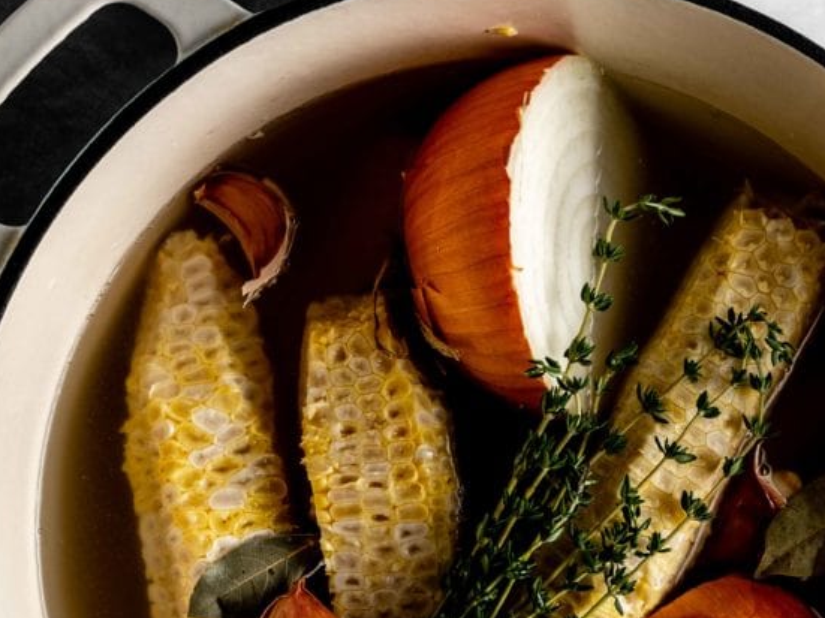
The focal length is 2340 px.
Operator: What's the camera's distance to the brown onion half at <518, 219>?
(A) 79.9 centimetres
(B) 127.4 centimetres
(C) 50.1 centimetres
Robot: C
Operator: how far away is the corn cob with cut kernels at <382, 603> from the camera in this shot
(A) 21.7 centimetres
(B) 33.5 centimetres
(C) 51.8 centimetres
Robot: C
Operator: For the log: distance between the corn cob with cut kernels at <382, 603> and the thyme sprig at <557, 521>?
(A) 2.9 centimetres
(B) 5.4 centimetres
(C) 0.8 centimetres
(D) 1.5 centimetres
Robot: B
Operator: For the log: distance between the spot at pixel <205, 157> and the spot at pixel <171, 606>?
(A) 4.7 centimetres
(B) 10.2 centimetres
Robot: B
Operator: Tell me how far into the scene the spot at pixel <205, 157> sits, measured from the camera.
(A) 52.9 centimetres
(B) 124.1 centimetres
(C) 34.6 centimetres
(D) 81.0 centimetres
Robot: A
Operator: Range to the thyme sprig at <557, 521>?
(A) 48.5 centimetres
(B) 82.9 centimetres
Robot: A
Operator: camera to the garlic clove at <252, 222> distance pls
(A) 52.9 centimetres
(B) 26.2 centimetres
Robot: A
